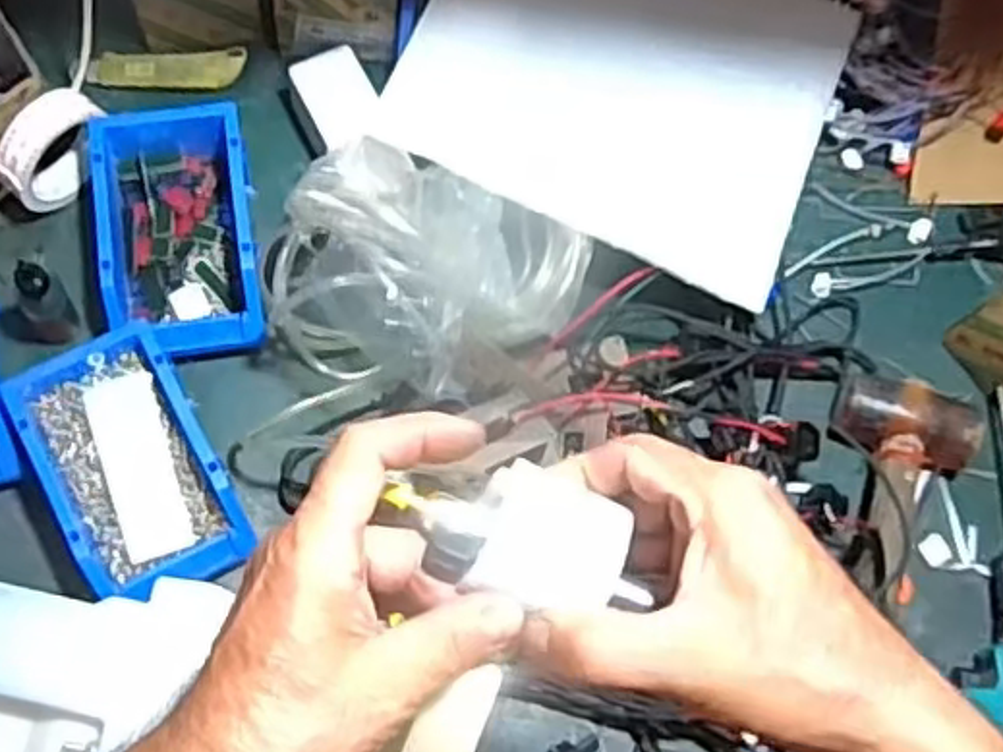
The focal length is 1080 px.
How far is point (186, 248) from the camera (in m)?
0.786
